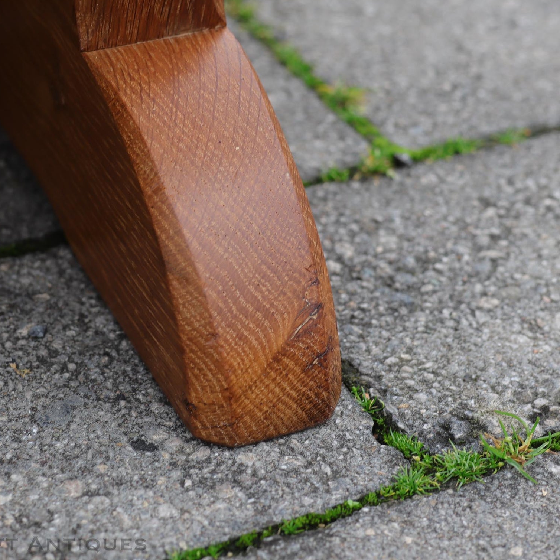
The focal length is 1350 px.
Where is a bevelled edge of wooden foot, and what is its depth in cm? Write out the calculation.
Pixel: (225, 239)
Endpoints: (171, 39), (280, 433)
Size in the image = √((280 - 171)² + (433 - 39)²) = 409 px
True size ≈ 14.0 cm
Distance from the camera = focal length × true size / size in the image = 1350 × 14.0 / 409 = 46.2 cm
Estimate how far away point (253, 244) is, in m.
0.46
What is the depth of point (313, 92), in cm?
63.8
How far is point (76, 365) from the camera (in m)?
0.49
